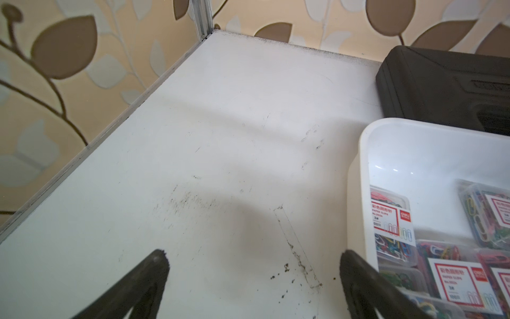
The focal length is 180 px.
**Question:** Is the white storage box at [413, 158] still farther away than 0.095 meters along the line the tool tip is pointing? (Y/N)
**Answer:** Y

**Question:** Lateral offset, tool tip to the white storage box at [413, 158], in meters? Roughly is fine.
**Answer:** 0.20 meters right

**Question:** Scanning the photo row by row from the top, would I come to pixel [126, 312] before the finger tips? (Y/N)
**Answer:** N

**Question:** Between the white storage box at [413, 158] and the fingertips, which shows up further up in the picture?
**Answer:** the white storage box at [413, 158]

